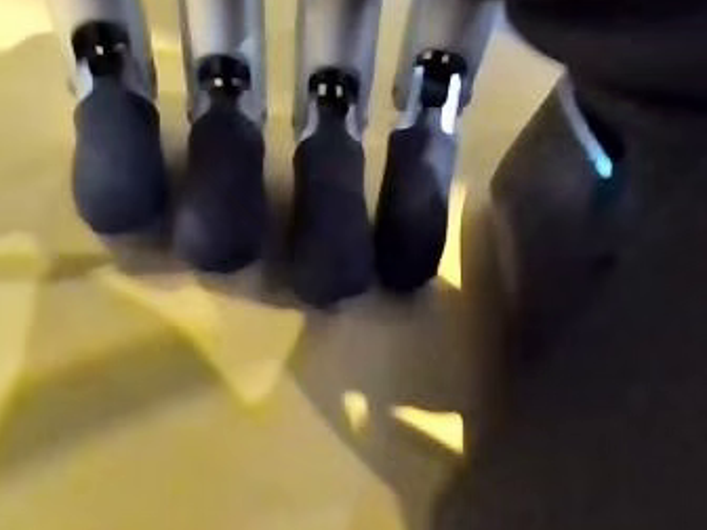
In this picture, how far from the camera is the surface at (468, 493)? [cm] A rough figure will do. Answer in a sentence.
=> The camera sees the surface at (468, 493) at a depth of 11 centimeters.
Along the viewing direction, how far away is the surface at (663, 38)? [cm] A rough figure will do. Answer in a sentence.
=> The distance between the lens and the surface at (663, 38) is 8 centimeters.
So how far away from us is the surface at (110, 497) in this picture? [cm] A rough figure will do. Answer in a sentence.
=> The surface at (110, 497) has a depth from the camera of 9 centimeters.
Not the pixel distance, the real one: how far is the surface at (499, 253) from the surface at (192, 249)? [cm] A rough figure will do. Answer in a sentence.
=> The actual distance between the surface at (499, 253) and the surface at (192, 249) is close to 7 centimeters.
